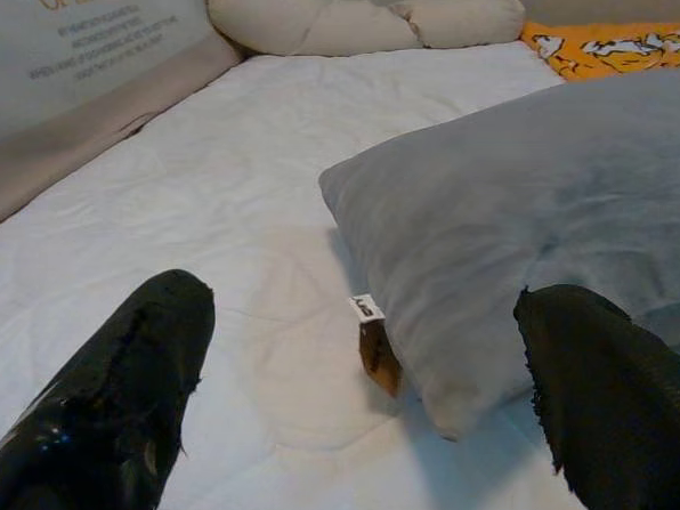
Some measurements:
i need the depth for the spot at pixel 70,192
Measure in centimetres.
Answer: The depth is 58.3 centimetres.
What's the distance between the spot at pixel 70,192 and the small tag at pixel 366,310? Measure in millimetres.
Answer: Looks like 487 millimetres.
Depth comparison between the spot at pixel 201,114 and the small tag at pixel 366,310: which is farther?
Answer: Looks like the spot at pixel 201,114.
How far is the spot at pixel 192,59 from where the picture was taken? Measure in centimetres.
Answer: 95.2 centimetres from the camera.
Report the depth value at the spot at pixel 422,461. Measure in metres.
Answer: The depth is 0.271 metres.
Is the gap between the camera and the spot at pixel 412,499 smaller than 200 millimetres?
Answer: no
